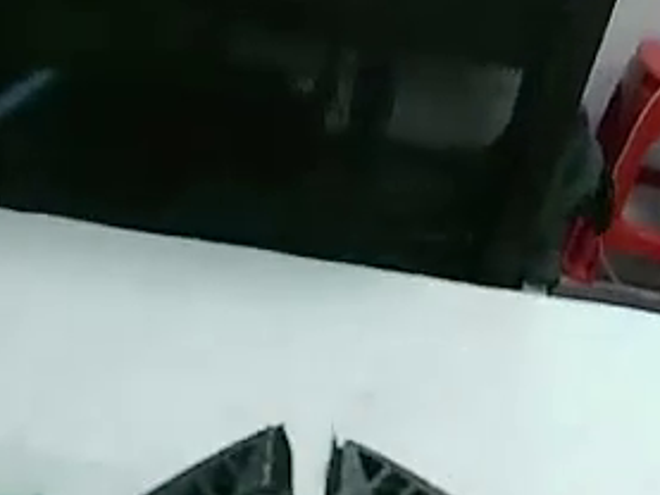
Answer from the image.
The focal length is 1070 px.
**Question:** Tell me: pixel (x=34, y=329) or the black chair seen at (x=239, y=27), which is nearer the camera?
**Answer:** pixel (x=34, y=329)

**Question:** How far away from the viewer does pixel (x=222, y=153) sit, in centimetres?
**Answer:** 73.6 cm

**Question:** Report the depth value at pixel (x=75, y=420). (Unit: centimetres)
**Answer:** 45.8 cm

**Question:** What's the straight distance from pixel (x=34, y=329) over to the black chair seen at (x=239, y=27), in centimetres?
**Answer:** 23.9 cm

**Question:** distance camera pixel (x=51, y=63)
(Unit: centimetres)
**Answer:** 70.0 cm

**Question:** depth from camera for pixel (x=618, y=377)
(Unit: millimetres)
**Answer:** 545 mm

